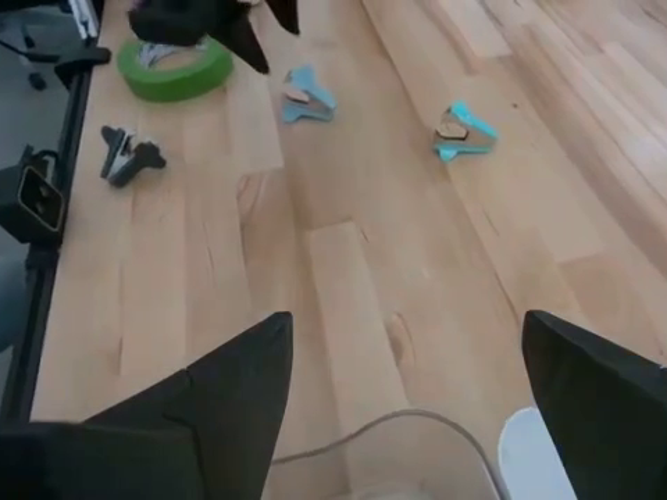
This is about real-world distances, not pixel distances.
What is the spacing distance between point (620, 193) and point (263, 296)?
0.30 metres

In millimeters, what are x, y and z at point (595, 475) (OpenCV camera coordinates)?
(46, 40, 76)

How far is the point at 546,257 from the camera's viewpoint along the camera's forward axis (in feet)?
1.09

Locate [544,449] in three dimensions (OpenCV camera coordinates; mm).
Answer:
(101, 96, 208)

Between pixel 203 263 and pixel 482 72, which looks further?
pixel 482 72

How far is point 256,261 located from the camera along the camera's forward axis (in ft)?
1.19

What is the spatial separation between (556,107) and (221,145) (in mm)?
332

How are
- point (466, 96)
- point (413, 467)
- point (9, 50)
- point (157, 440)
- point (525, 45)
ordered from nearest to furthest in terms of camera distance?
point (157, 440) → point (413, 467) → point (466, 96) → point (525, 45) → point (9, 50)

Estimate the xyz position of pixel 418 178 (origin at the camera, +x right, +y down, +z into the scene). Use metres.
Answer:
(0.076, -0.063, 0.396)

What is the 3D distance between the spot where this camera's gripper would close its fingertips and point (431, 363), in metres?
0.20

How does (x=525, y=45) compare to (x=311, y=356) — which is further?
(x=525, y=45)

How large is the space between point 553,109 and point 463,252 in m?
0.20

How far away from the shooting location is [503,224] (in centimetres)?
35.6

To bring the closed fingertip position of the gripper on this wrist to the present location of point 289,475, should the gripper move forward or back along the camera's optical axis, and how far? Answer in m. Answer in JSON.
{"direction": "forward", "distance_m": 0.163}

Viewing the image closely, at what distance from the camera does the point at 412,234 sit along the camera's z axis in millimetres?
361

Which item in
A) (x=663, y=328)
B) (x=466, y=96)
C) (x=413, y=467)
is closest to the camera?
(x=413, y=467)

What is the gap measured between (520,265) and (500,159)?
116 millimetres

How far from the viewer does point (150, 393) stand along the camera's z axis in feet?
0.22

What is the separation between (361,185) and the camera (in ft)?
1.30

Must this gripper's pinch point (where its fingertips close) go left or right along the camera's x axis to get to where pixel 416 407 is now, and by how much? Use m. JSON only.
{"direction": "right", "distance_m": 0.033}

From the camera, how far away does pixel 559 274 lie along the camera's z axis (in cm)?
32.5

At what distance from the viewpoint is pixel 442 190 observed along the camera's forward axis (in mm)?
384

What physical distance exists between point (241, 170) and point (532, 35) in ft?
1.21

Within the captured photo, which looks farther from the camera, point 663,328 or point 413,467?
point 663,328

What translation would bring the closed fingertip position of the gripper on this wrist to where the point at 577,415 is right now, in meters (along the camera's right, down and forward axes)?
(0.026, 0.012, -0.028)

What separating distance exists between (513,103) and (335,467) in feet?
1.22

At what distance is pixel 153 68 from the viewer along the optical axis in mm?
525
